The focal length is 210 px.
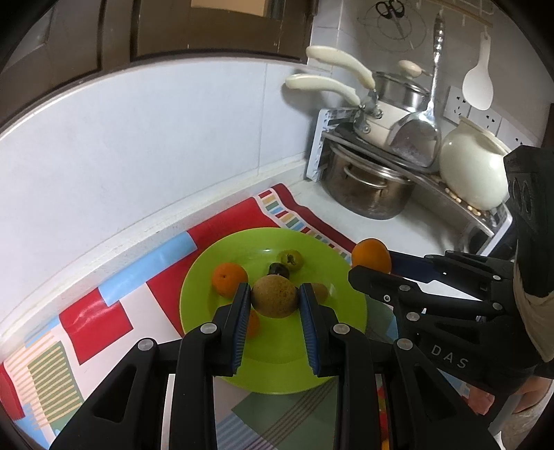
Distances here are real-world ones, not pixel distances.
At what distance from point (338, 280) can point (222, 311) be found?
20.6cm

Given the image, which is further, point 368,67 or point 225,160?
point 368,67

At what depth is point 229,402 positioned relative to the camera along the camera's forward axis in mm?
161

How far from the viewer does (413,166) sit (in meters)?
0.292

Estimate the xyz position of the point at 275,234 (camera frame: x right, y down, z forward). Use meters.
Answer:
(0.001, 0.000, 0.307)

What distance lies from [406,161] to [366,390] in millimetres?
366

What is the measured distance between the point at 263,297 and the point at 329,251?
0.666ft

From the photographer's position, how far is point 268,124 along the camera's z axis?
31.3 cm

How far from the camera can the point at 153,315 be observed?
0.215 m

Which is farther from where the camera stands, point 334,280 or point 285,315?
point 334,280

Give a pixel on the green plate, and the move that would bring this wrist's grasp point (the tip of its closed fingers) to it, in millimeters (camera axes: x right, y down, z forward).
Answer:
(277,360), offset (3, 95, 64)

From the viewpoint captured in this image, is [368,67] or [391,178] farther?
[368,67]

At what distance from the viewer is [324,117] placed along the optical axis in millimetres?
343

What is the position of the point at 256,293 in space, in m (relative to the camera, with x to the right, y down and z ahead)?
(-0.010, 0.031, 0.110)

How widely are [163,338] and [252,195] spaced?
262mm

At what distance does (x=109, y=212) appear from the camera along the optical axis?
7.82 inches

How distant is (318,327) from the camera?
0.257ft

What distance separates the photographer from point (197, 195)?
0.969 ft

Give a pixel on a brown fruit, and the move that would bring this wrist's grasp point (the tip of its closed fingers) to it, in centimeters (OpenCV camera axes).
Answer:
(274,298), offset (0.0, -0.2, -2.4)
